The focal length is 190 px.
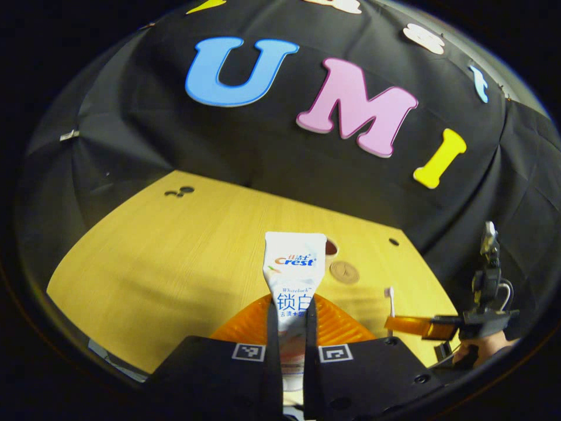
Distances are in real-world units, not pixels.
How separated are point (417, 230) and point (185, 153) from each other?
3.674 feet

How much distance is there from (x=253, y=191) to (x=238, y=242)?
1.046ft

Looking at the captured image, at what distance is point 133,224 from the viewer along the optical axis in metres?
0.380

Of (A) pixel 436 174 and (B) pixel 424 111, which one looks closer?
(B) pixel 424 111

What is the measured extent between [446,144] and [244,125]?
0.744m

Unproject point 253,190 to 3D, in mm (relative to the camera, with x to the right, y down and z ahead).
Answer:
(-104, -87, 720)

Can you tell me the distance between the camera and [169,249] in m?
0.359

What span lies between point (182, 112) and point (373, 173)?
0.732 metres

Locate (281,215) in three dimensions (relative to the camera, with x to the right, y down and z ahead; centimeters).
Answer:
(0.3, 1.8, 61.6)

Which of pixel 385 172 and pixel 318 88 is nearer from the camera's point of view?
pixel 318 88

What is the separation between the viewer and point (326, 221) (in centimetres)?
66.2

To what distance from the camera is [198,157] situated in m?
0.643

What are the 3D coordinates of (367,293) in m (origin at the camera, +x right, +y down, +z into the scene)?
(0.218, 0.239, 0.395)

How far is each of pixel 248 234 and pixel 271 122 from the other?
39.0 cm

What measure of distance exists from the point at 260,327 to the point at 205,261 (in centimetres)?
31.9

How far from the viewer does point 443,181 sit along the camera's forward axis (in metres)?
0.560

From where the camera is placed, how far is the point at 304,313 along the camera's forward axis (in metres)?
0.109

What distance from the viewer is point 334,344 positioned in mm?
69

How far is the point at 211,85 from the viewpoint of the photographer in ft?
1.385

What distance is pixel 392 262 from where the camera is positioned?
537mm
